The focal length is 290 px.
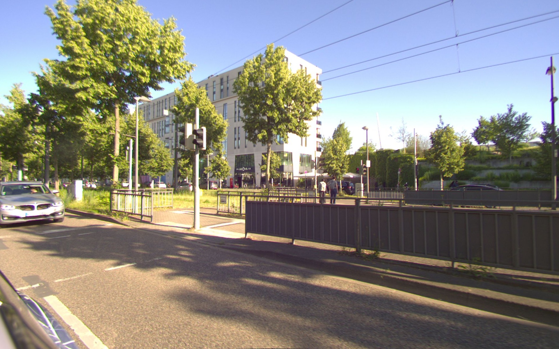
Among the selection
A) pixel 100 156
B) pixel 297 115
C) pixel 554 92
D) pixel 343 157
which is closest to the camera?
pixel 554 92

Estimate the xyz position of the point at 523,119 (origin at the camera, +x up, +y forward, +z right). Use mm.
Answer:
(6229, 34729, 29620)

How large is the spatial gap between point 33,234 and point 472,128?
189 ft

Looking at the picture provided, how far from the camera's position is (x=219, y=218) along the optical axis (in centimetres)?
1074

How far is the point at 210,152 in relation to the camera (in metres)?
30.1

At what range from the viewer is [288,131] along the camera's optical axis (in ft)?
74.4

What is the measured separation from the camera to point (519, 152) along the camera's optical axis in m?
40.6

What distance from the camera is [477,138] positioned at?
4751 cm

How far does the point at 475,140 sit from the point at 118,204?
53722mm

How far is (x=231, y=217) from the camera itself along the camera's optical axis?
10980mm

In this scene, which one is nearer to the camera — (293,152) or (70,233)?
(70,233)

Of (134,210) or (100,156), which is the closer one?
(134,210)

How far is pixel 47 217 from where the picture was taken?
36.1 ft

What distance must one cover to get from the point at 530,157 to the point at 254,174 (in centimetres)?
4303

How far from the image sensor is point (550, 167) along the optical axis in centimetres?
2949

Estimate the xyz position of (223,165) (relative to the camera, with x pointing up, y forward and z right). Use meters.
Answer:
(1.25, 44.55, -7.91)

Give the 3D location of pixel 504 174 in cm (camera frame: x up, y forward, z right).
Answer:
(-18, 3386, 2674)

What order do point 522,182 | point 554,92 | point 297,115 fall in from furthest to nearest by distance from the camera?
point 522,182 → point 297,115 → point 554,92

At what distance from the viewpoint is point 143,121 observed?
3556 centimetres

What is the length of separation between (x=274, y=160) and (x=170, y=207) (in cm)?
2373

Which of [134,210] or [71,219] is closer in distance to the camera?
[71,219]

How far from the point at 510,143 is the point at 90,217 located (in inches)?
1740

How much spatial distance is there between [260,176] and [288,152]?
7.49 m
